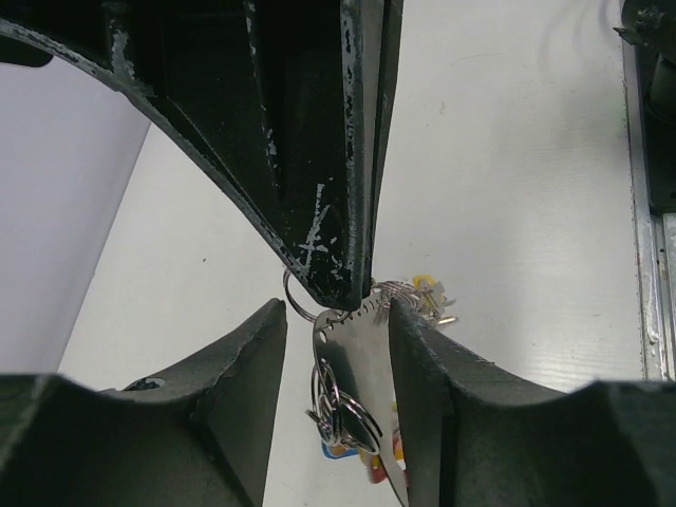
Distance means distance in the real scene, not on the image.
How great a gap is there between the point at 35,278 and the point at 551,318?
0.68m

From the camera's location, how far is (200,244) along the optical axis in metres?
0.56

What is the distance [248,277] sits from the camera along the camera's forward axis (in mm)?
495

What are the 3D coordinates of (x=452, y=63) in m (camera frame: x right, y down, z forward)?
(0.131, -0.222, 0.471)

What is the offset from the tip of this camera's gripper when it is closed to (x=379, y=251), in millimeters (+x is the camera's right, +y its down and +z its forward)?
(42, -24, 276)

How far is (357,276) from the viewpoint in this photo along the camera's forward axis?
112mm

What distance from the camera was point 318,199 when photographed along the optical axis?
0.350 ft

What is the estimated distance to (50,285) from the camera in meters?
0.62

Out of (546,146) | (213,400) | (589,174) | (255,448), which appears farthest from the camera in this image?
(546,146)

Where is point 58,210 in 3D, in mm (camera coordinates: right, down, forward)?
(-433, -73, 634)

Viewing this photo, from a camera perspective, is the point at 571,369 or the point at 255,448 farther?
the point at 571,369

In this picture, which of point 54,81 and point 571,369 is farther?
point 54,81

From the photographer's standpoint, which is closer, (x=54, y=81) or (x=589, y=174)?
(x=589, y=174)

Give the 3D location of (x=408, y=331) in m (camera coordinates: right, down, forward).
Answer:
(0.018, 0.019, 0.109)

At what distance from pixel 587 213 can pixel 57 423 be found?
392 mm

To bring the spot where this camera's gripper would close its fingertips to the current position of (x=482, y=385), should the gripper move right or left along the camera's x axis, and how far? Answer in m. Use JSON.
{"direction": "right", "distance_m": 0.026}

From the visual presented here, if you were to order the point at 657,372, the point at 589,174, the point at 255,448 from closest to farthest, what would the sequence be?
the point at 255,448
the point at 657,372
the point at 589,174

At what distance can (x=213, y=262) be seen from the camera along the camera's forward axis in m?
0.53

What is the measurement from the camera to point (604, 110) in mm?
372

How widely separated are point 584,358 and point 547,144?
0.20 m

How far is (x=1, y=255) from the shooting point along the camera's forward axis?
22.40 inches

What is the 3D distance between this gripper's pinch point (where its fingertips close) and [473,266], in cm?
25.6

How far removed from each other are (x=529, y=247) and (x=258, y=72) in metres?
0.32

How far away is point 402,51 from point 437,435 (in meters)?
0.54

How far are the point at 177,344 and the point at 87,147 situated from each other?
397 mm

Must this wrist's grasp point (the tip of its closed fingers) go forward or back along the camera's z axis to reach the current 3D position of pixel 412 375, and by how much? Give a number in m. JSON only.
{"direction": "back", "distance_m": 0.054}

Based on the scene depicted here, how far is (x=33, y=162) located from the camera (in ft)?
1.99
